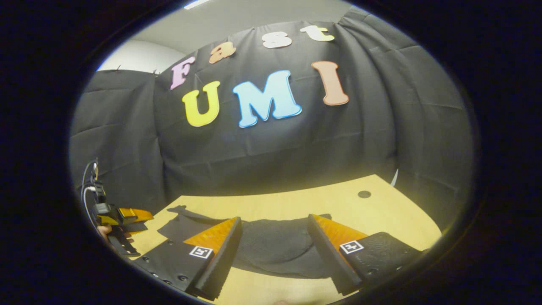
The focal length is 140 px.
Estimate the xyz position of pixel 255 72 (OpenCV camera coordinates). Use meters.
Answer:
(-0.098, -0.568, 0.665)

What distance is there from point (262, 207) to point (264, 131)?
433 mm

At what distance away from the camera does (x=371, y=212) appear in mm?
302

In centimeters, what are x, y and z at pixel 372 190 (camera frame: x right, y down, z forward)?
(40.3, 15.4, 41.3)

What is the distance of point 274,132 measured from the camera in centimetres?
69.1

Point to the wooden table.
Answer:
(381, 212)

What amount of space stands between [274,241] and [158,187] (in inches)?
48.16

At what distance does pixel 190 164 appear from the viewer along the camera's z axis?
2.936ft

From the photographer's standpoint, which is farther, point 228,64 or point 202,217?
point 228,64

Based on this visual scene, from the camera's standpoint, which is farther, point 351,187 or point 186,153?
point 186,153

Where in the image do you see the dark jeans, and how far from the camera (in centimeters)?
(271, 250), 26.3 centimeters

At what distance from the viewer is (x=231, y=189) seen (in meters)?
0.822

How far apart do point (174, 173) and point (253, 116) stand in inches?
35.73

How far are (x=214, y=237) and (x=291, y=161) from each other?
2.102 ft

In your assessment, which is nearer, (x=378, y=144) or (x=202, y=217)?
(x=202, y=217)

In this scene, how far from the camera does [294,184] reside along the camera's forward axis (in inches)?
28.97

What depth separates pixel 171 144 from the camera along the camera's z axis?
91.2cm

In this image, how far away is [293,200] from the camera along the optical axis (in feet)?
1.683

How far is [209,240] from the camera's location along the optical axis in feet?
0.271
